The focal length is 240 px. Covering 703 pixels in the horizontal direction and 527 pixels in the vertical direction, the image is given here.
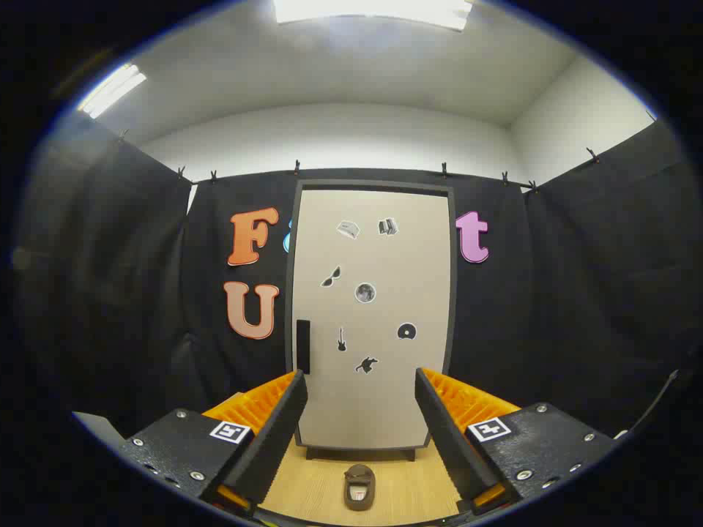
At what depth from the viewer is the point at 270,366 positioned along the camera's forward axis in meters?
1.052

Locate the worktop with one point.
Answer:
(324, 487)

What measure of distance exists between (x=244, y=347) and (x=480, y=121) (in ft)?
9.220

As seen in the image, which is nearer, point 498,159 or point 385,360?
point 385,360

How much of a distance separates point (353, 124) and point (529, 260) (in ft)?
5.778

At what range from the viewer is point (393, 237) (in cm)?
52.7

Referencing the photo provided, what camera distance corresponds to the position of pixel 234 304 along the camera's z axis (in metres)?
1.110

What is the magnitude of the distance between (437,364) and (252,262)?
100.1 centimetres

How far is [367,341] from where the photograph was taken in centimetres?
49.7

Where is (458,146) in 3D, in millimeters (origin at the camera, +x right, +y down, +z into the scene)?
(878, -1130, 1634)

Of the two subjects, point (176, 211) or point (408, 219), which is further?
point (176, 211)

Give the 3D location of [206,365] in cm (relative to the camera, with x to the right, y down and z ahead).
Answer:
(-83.0, 64.7, 105.6)

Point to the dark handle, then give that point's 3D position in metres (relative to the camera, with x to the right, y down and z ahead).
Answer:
(303, 345), at (-0.104, 0.199, 0.478)

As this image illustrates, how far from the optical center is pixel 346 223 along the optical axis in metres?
0.536

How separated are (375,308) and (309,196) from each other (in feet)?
1.105

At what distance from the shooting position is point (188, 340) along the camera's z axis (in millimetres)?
1054

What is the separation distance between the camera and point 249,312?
3.605 feet

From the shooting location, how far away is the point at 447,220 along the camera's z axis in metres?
0.525

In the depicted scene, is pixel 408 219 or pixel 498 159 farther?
pixel 498 159

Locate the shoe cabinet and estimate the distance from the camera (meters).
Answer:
[371, 314], 0.505 meters
